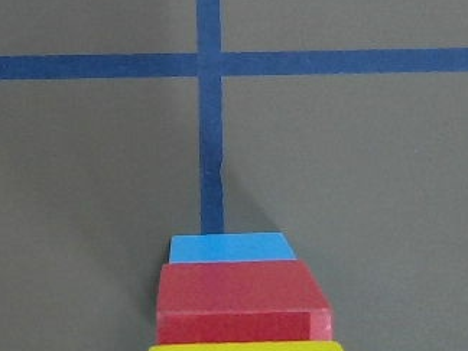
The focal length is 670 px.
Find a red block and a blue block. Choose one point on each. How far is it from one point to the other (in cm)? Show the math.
Red block: pixel (211, 302), depth ≈ 20.4 cm
Blue block: pixel (211, 246), depth ≈ 27.1 cm
Offset in the image plane ≈ 0.4 cm
Depth offset = 27.1 − 20.4 = 6.7 cm
Straight-line distance = √(offset in the image plane² + depth offset²) = √(0.4² + 6.7²) = 6.7 cm
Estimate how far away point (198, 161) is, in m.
0.285
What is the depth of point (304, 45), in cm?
28.3
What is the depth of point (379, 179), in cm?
28.8
